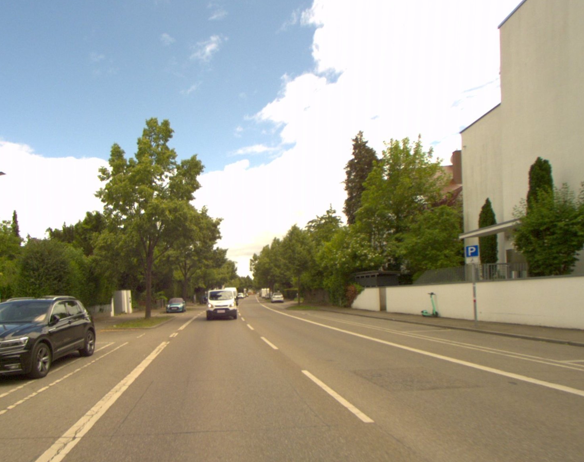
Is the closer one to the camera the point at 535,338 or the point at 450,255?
the point at 535,338

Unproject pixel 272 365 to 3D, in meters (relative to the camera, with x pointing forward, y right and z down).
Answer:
(8.17, -0.46, 3.10)

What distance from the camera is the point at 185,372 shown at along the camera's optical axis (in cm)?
732

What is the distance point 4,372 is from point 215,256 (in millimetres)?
36128

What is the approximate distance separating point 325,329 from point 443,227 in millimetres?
13172

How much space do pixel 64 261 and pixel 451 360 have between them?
16.7m

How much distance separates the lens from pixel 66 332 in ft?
23.7

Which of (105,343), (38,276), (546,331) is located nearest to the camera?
(105,343)

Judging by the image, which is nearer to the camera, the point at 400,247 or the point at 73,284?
the point at 73,284

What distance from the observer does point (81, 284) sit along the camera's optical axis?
1891 cm

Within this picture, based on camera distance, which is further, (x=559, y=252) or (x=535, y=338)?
(x=559, y=252)

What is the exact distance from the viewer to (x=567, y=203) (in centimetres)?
1379

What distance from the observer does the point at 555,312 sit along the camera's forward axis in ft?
43.3

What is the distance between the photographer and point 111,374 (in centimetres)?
695

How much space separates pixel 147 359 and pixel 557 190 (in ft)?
54.3

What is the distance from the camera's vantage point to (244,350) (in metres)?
10.4

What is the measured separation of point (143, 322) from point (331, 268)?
16812mm

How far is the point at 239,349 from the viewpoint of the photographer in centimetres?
1070

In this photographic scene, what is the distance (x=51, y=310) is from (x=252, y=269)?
198ft

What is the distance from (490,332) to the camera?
13.9 meters

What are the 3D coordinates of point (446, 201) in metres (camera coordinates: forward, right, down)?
(31.34, 10.92, -1.86)

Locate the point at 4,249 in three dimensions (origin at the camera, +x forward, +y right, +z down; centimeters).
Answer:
(3142, -2879, 133)

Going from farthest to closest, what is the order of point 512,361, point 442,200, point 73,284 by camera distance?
point 442,200 > point 73,284 > point 512,361
